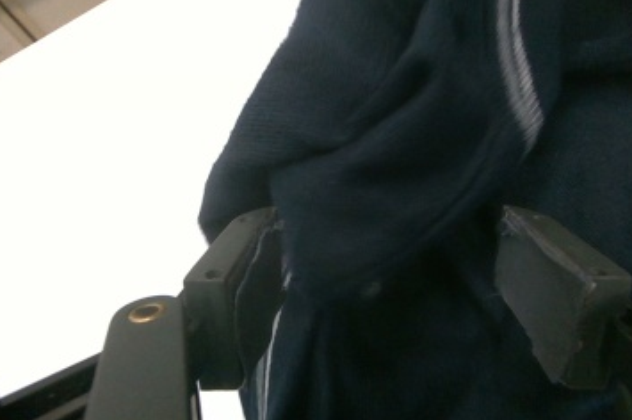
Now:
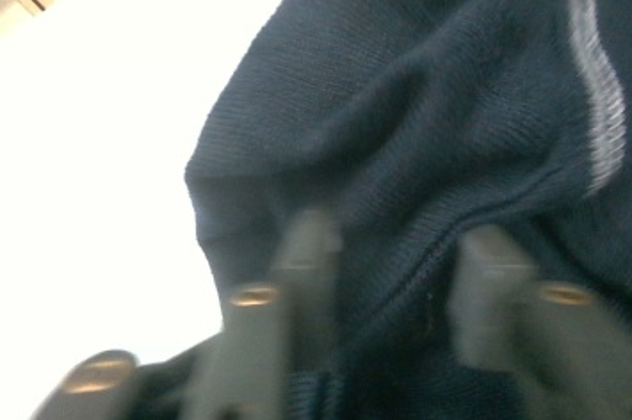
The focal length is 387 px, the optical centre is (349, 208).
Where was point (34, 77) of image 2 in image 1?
[46, 96]
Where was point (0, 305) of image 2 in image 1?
[22, 289]
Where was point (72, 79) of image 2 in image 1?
[82, 98]
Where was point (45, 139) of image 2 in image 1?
[58, 150]
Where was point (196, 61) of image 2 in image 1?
[197, 86]
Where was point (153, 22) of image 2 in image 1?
[158, 51]
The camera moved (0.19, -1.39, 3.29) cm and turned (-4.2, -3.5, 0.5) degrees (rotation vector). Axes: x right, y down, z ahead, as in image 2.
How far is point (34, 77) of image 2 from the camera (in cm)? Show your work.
Match in image 1: (46, 96)
Lens distortion: small
Without the rotation = (46, 96) rotated by (4.2, 3.5, -0.5) degrees = (75, 73)
Shift in x = 75 - 34 = 41 px
Pixels from centre = 75 - 349 = -274 px
Depth = (focal length * move right - pixels from centre * move ahead) / shift = (387 * 0.19 - (-274) * 3.29) / 41 = (73.53 - (-901.46)) / 41 = 974.99 / 41 = 23.8 cm
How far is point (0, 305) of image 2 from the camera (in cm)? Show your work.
Match in image 1: (22, 289)
Lens distortion: small
Without the rotation = (22, 289) rotated by (4.2, 3.5, -0.5) degrees = (65, 259)
Shift in x = 65 - 0 = 65 px
Pixels from centre = 65 - 349 = -284 px
Depth = (focal length * move right - pixels from centre * move ahead) / shift = (387 * 0.19 - (-284) * 3.29) / 65 = (73.53 - (-934.36)) / 65 = 1007.89 / 65 = 15.5 cm
